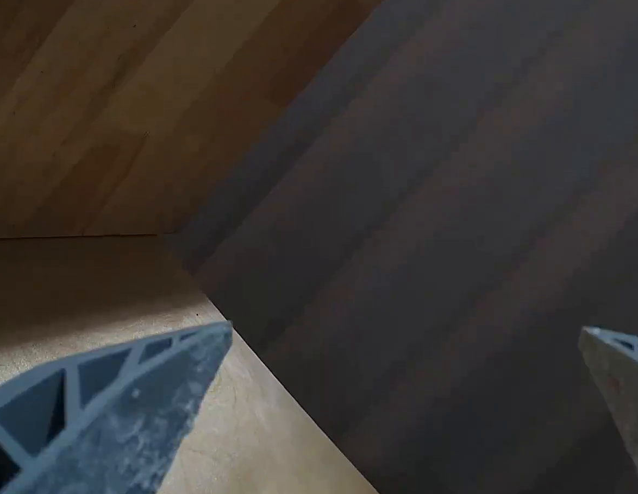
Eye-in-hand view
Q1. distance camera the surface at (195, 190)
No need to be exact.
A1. about 53 centimeters

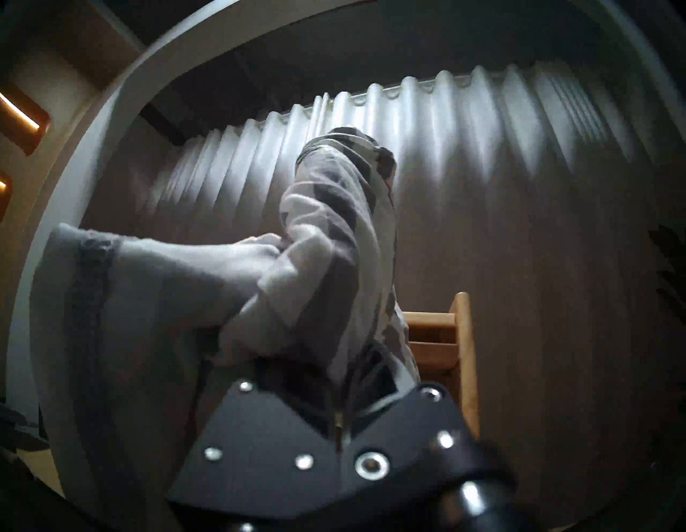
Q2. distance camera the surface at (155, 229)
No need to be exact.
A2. about 194 centimeters

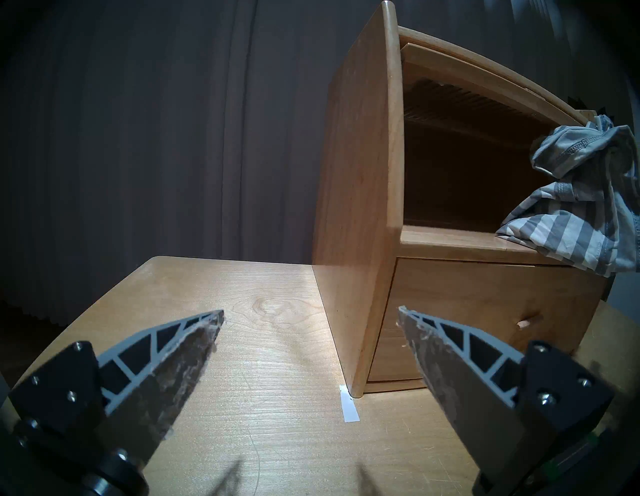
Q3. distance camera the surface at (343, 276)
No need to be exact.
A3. about 29 centimeters

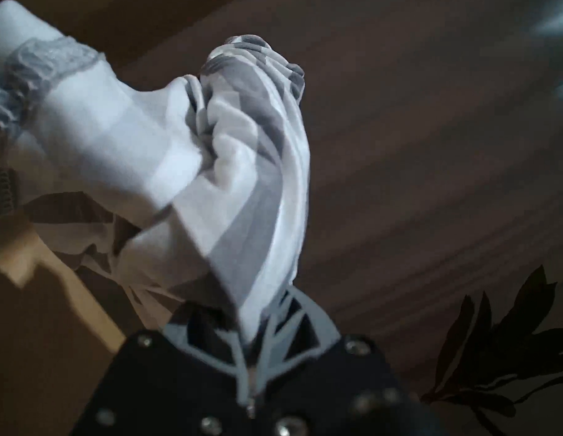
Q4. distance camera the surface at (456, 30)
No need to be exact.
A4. about 74 centimeters

